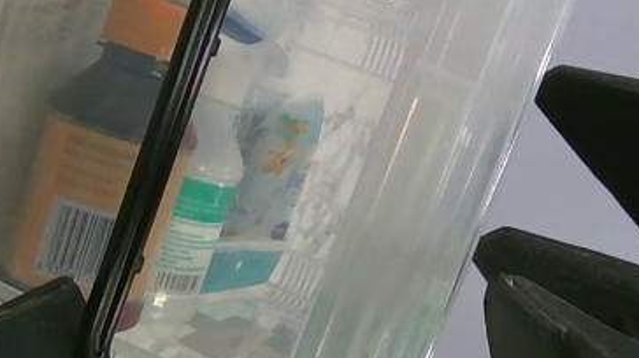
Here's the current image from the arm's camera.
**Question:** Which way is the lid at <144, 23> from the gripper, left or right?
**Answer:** Left, judging by the image.

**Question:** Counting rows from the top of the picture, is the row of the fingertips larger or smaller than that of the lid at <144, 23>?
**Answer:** The row number is larger for the fingertips.

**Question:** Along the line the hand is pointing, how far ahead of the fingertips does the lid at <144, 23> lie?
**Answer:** About 84 mm along the axis.

